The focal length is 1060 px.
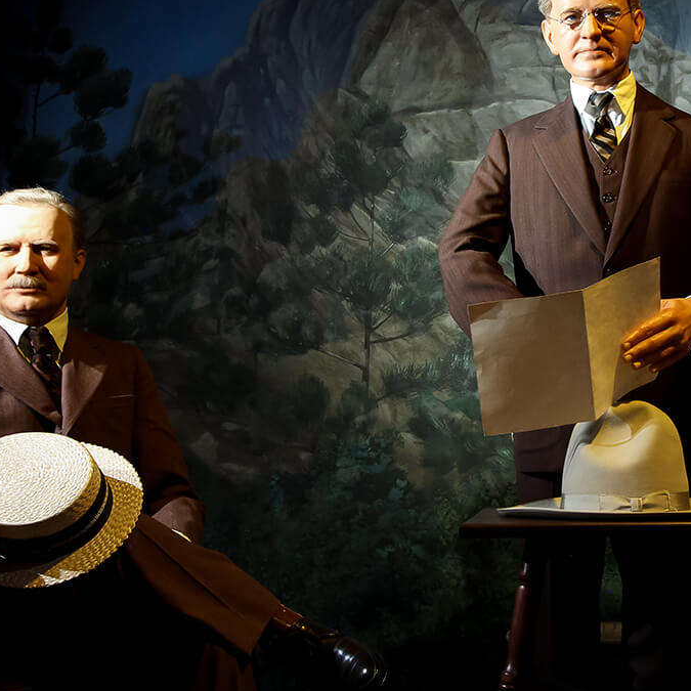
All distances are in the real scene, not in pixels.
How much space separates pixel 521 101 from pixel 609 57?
52.0 inches

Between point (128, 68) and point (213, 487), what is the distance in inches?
62.9

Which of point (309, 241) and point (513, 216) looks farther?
point (309, 241)

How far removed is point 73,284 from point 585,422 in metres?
2.36

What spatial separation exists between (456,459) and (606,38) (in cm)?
169

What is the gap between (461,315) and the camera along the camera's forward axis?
99.2 inches

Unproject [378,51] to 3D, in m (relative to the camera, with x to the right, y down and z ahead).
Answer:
(0.12, -1.08, 3.91)

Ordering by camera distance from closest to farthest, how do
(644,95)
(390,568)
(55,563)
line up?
(55,563) < (644,95) < (390,568)

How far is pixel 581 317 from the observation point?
83.3 inches

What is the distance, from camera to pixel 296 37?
3925 mm

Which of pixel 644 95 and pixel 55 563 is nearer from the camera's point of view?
pixel 55 563

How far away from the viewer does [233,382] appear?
3.86 meters

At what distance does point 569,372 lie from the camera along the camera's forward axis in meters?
2.15

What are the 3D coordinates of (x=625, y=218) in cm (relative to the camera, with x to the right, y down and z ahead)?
(64, -29, 243)

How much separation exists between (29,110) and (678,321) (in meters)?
2.72

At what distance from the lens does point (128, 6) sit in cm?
400

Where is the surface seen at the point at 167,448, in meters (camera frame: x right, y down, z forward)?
(-0.45, 0.26, 2.69)

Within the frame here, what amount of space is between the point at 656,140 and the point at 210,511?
6.93 ft

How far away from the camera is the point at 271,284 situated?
3862 mm

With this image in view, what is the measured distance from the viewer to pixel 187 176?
3.92 m

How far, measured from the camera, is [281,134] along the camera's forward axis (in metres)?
3.90

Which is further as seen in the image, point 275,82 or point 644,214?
point 275,82

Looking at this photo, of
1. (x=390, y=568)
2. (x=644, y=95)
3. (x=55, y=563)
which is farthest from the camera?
(x=390, y=568)
